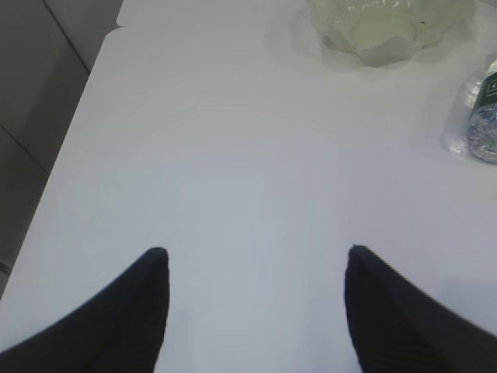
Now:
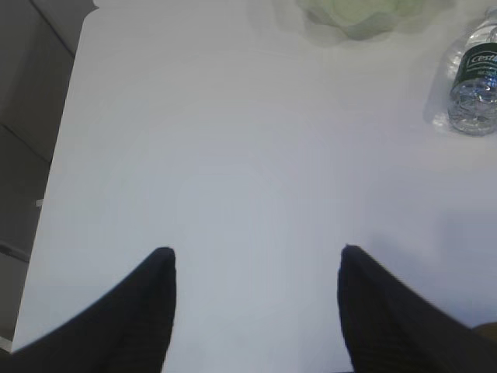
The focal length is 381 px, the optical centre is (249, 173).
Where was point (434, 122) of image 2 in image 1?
[451, 148]
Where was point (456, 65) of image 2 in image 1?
[474, 95]
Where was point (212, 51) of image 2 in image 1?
[227, 70]
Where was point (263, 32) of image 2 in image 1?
[279, 55]
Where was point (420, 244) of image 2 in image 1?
[434, 273]
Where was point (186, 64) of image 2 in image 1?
[200, 80]
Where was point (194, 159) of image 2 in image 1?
[198, 171]
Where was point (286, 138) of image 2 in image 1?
[295, 156]
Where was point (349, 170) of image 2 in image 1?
[359, 191]
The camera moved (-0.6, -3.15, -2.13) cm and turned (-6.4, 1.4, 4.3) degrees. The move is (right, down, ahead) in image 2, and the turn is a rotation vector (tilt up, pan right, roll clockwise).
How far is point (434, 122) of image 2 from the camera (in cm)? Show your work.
Match in image 1: (451, 148)
Lens distortion: small
With the camera's turn undone = (451, 148) rotated by (6.4, -1.4, -4.3) degrees = (438, 90)
Disparity in y = 90 - 122 = -32 px
Pixels from centre = 90 - 173 = -83 px
Depth = (focal length * move down - pixels from centre * move ahead) / disparity = (381 * (-3.15) - (-83) * (-2.13)) / (-32) = (-1200.15 - 176.79) / (-32) = -1376.94 / (-32) = 43.0 cm
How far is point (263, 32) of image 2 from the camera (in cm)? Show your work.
Match in image 1: (279, 55)
Lens distortion: small
With the camera's turn undone = (279, 55) rotated by (6.4, -1.4, -4.3) degrees = (260, 5)
Disparity in y = 5 - 32 = -27 px
Pixels from centre = 5 - 173 = -168 px
Depth = (focal length * move down - pixels from centre * move ahead) / disparity = (381 * (-3.15) - (-168) * (-2.13)) / (-27) = (-1200.15 - 357.84) / (-27) = -1557.99 / (-27) = 57.7 cm
